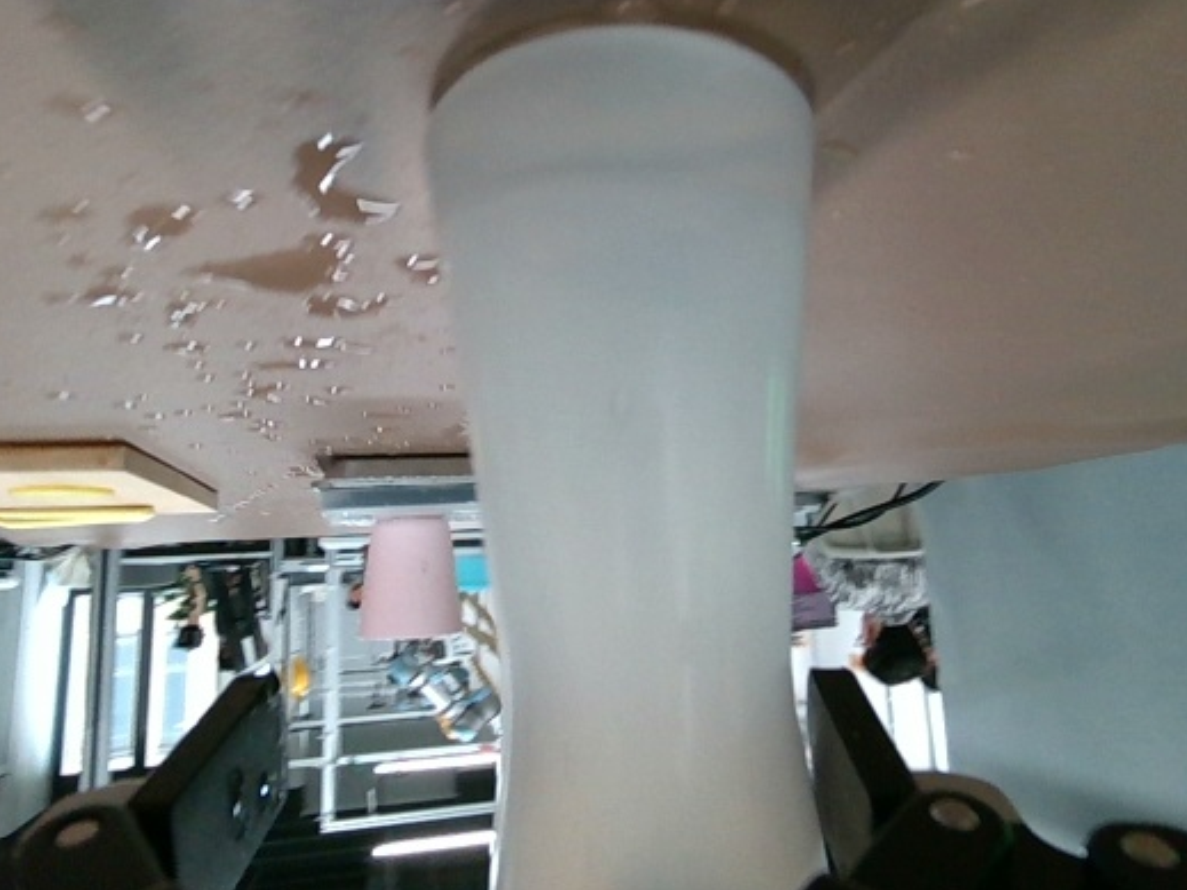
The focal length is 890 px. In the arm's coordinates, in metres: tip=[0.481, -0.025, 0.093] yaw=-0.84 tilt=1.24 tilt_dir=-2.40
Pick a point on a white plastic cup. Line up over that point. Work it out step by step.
White plastic cup: pixel (618, 170)
Where the gripper would land: (536, 172)
Error right in the picture: about 0.015 m
Error up in the picture: about 0.044 m
Picture right, in the arm's axes = (cos(yaw), sin(yaw)) = (cos(-0.84), sin(-0.84)) = (0.667, -0.745)
Picture up, in the arm's axes = (-sin(yaw), cos(yaw)) = (0.745, 0.667)
Move = error right * picture right + error up * picture up = 0.015 * (0.667, -0.745) + 0.044 * (0.745, 0.667) = (0.043, 0.018) m
Target = tip + move = (0.481, -0.025) + (0.043, 0.018) = (0.524, -0.007) m
Length of the move = sqrt(0.043^2 + 0.018^2) = 0.047 m
Already lined up (within 0.02 m)? 0.047 >= 0.02, so no
